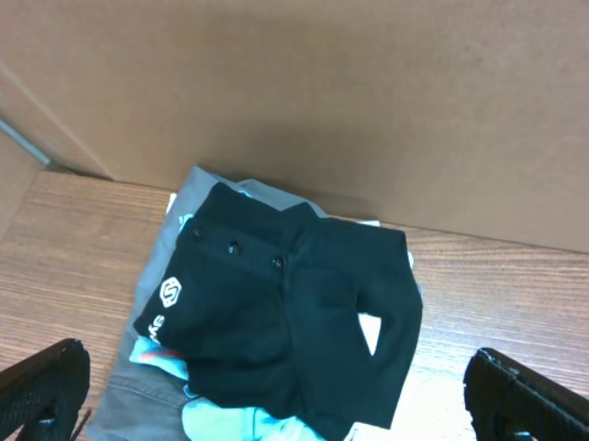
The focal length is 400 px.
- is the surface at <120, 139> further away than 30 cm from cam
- yes
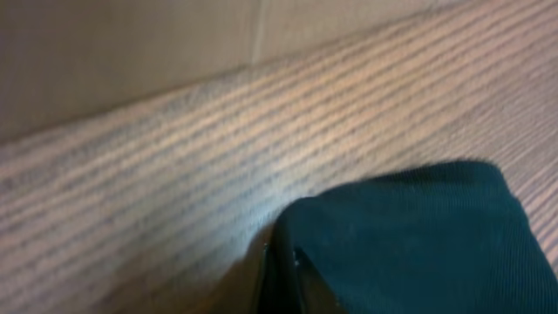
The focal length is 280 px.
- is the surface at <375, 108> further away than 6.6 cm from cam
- yes
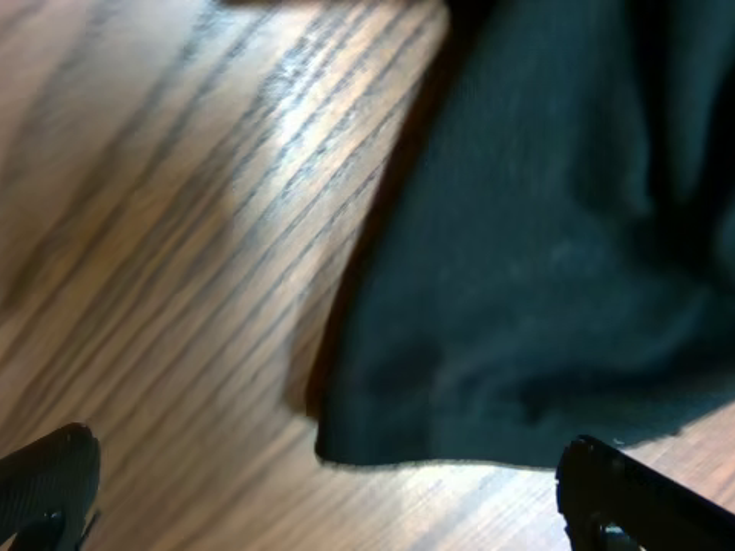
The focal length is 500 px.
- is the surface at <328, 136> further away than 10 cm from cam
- yes
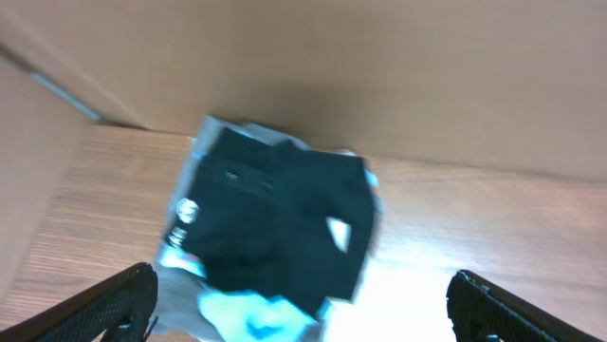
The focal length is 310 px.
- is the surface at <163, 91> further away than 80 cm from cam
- no
